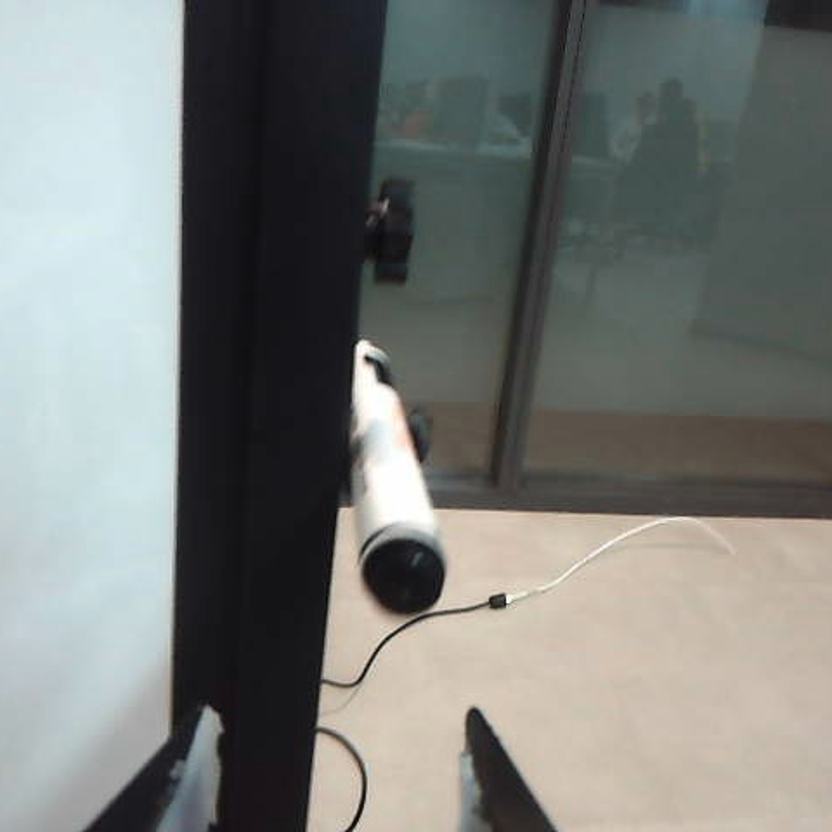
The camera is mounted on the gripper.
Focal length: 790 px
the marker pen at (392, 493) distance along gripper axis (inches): 2
